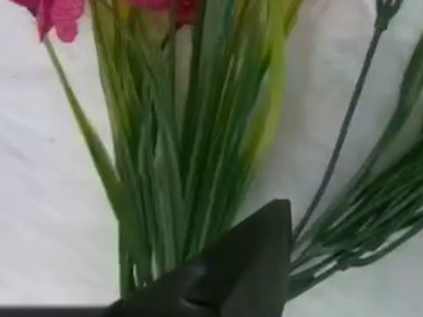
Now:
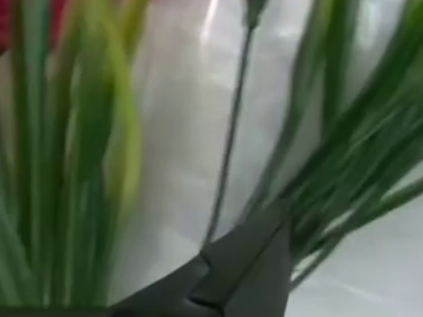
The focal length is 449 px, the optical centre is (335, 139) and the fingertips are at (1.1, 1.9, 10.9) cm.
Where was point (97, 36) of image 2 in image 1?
[264, 22]
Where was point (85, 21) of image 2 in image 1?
[253, 10]
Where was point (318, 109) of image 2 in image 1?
out of view
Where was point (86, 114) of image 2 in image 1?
[243, 80]
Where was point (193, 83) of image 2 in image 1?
[325, 72]
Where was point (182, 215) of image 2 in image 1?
[295, 181]
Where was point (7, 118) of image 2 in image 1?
[182, 78]
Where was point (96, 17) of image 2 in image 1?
[266, 6]
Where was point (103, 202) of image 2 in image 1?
[238, 159]
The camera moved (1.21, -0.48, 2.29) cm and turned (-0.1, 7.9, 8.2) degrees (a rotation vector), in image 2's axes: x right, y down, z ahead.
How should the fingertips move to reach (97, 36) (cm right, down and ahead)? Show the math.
Match in image 1: (264, 22)
Lens distortion: small
With the camera's turn undone = (264, 22) rotated by (0.1, -7.9, -8.2) degrees = (182, 33)
Disparity in x = 182 - 97 = 85 px
Pixels from centre = 182 - 335 = -153 px
Depth = (focal length × move right - pixels from centre × move ahead) / disparity = (449 × 1.21 - (-153) × 2.29) / 85 = (543.29 - (-350.37)) / 85 = 893.66 / 85 = 10.5 cm
Right of the camera = (x - centre x) × depth / focal length = (97 - 335) × 10.5 / 449 = -5.6 cm
Down from the camera = (y - centre y) × depth / focal length = (36 - 139) × 10.5 / 449 = -2.4 cm
Offset = (right, down, depth) - fingertips = (-5.6, -2.4, 10.5) - (1.1, 1.9, 10.9) = (-6.7, -4.3, -0.4) cm
Would the fingertips close on that exact spot? no
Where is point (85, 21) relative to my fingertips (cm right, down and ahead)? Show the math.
Match in image 1: (253, 10)
Lens distortion: small
With the camera's turn undone = (253, 10) rotated by (0.1, -7.9, -8.2) degrees = (168, 22)
Disparity in x = 168 - 85 = 83 px
Pixels from centre = 168 - 335 = -167 px
Depth = (focal length × move right - pixels from centre × move ahead) / disparity = (449 × 1.21 - (-167) × 2.29) / 83 = (543.29 - (-382.43)) / 83 = 925.72 / 83 = 11.2 cm
Right of the camera = (x - centre x) × depth / focal length = (85 - 335) × 11.2 / 449 = -6.2 cm
Down from the camera = (y - centre y) × depth / focal length = (21 - 139) × 11.2 / 449 = -2.9 cm
Offset = (right, down, depth) - fingertips = (-6.2, -2.9, 11.2) - (1.1, 1.9, 10.9) = (-7.3, -4.8, 0.3) cm
Would the fingertips close on that exact spot? no
